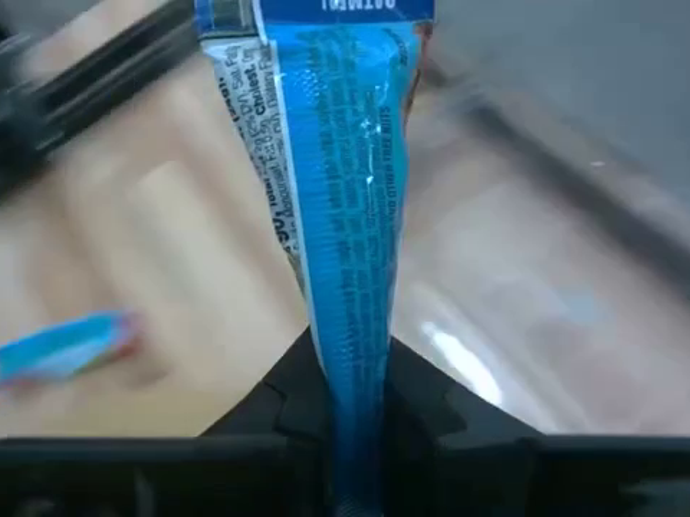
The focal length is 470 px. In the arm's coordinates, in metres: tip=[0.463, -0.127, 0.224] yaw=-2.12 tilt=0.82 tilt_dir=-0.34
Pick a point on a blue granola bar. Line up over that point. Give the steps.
Blue granola bar: at (345, 230)
Where the gripper would land: (342, 340)
Error right in the image: about 0.006 m
Error up in the image: about 0.005 m
Image right, in the arm's axes = (cos(yaw), sin(yaw)) = (cos(-2.12), sin(-2.12)) = (-0.522, -0.853)
Image up, in the arm's axes = (-sin(yaw), cos(yaw)) = (0.853, -0.522)
Move = error right * image right + error up * image up = 0.006 * (-0.522, -0.853) + 0.005 * (0.853, -0.522) = (0.001, -0.008) m
Goal = tip + move = (0.463, -0.127) + (0.001, -0.008) = (0.464, -0.135) m
Length of the move = sqrt(0.001^2 + (-0.008)^2) = 0.008 m
Lined up already (within 0.02 m)? 0.008 < 0.02, so yes
